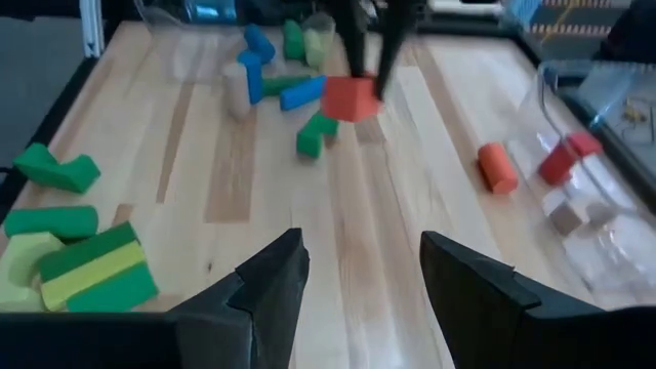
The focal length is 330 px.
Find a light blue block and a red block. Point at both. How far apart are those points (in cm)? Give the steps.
Light blue block: at (249, 57), depth ≈ 42.0 cm
Red block: at (350, 101), depth ≈ 22.8 cm
Gap across the image ≈ 15.8 cm
Depth gap = 42.0 − 22.8 = 19.2 cm
Distance = √(gap across the image² + depth gap²) = √(15.8² + 19.2²) = 24.9 cm
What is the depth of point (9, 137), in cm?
37.5
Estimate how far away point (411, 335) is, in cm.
29.1
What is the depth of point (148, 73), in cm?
47.5
